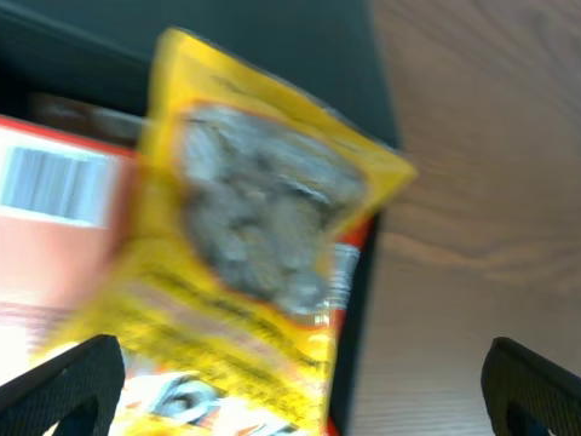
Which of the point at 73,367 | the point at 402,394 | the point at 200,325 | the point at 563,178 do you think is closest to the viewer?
the point at 73,367

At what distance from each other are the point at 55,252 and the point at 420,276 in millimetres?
264

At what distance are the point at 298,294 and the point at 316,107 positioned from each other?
0.083 meters

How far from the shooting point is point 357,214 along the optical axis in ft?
0.610

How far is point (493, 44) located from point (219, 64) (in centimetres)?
32.4

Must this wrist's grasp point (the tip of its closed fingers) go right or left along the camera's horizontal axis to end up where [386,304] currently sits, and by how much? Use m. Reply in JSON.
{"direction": "right", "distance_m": 0.074}

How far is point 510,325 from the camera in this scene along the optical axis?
370mm

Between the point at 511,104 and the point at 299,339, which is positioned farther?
the point at 511,104

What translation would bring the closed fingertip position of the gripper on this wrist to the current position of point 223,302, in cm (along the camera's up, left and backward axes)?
(-0.2, 3.0, -7.5)

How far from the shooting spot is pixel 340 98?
0.662ft

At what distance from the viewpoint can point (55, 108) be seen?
189mm

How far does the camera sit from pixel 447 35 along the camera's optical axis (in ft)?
1.121

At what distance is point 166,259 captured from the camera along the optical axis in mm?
163

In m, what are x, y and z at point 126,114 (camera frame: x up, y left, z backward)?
(0.053, 0.083, -0.201)

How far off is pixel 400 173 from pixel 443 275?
0.585ft

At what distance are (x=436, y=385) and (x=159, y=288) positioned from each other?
0.874 ft

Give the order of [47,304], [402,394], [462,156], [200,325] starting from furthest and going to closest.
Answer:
[462,156], [402,394], [200,325], [47,304]

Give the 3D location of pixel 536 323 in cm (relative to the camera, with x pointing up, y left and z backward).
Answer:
(-10.7, -25.0, -38.9)

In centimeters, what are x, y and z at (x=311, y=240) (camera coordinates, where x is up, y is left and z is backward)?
(-1.0, -1.0, -17.8)

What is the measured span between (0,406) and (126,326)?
4.00 inches

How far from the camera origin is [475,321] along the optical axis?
349mm

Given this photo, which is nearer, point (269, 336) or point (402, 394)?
point (269, 336)

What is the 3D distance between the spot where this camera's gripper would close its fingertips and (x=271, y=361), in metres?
0.091

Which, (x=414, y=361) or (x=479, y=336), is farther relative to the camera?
(x=479, y=336)

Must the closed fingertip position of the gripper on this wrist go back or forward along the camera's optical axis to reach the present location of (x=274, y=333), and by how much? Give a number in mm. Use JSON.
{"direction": "forward", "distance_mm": 83}

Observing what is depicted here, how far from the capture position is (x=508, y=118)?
377 mm

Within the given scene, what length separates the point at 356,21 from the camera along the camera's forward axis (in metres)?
0.252
